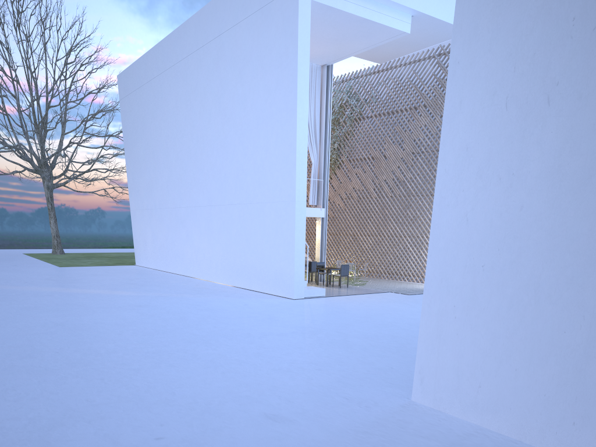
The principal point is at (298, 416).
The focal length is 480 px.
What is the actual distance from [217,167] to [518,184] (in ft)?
24.4

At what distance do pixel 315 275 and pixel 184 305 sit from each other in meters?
3.79

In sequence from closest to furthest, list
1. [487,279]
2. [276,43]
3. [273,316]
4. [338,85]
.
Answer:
1. [487,279]
2. [273,316]
3. [276,43]
4. [338,85]

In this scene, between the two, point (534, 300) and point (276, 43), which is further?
point (276, 43)

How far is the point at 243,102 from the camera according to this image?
7428 mm

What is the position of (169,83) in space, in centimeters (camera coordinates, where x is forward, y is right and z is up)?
(934, -250, 649)

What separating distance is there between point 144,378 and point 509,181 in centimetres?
255

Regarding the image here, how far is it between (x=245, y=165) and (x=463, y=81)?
6.08 meters

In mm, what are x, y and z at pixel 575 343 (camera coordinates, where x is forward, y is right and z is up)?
(2195, 1274, 332)

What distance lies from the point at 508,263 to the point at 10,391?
305 centimetres

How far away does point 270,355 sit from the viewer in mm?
4116

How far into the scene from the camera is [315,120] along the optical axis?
880 cm

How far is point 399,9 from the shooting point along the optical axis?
6.83 metres

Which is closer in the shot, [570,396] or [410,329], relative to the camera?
[570,396]

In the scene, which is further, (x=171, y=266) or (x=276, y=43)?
(x=171, y=266)

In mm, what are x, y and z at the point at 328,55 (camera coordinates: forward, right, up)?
(8054, 514, 6063)

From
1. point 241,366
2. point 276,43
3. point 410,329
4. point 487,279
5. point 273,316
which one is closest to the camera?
point 487,279

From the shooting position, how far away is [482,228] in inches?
96.7

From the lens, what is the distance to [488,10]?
2.22 m

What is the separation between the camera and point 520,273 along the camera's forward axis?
2.34 meters

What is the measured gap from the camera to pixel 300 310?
6.41m

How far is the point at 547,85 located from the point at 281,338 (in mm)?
3024

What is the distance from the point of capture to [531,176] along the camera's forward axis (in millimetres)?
2212
